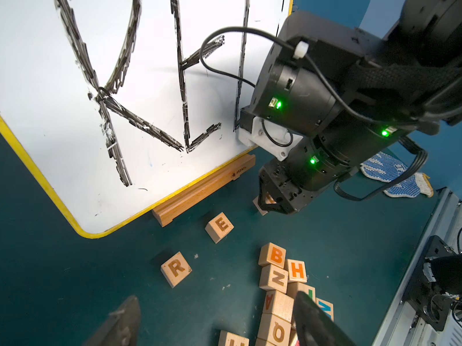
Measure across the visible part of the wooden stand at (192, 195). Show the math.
Real size ≈ 17.9 cm
Opposite edges: (156, 218), (255, 158)
Apparent size = √((255 − 156)² + (218 − 158)²) = 116 px
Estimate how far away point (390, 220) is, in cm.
42.5
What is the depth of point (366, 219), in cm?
40.8
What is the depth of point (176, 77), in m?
0.198
